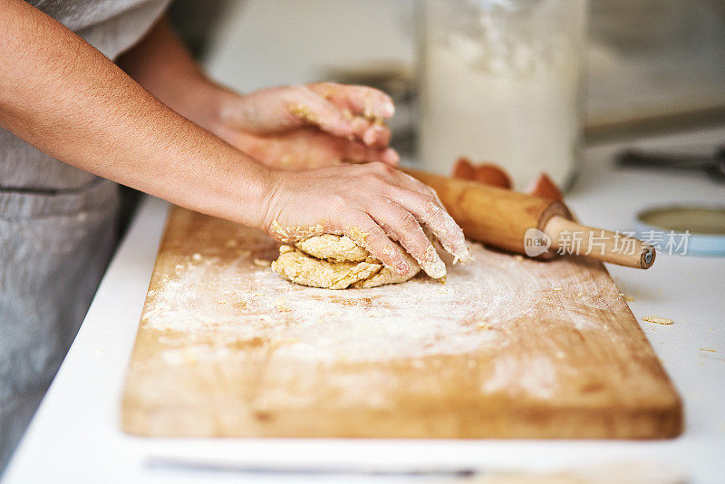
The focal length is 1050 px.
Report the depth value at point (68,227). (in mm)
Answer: 1016 mm.
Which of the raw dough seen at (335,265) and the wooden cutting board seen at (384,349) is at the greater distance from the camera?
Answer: The raw dough.
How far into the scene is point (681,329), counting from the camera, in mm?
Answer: 800 mm.
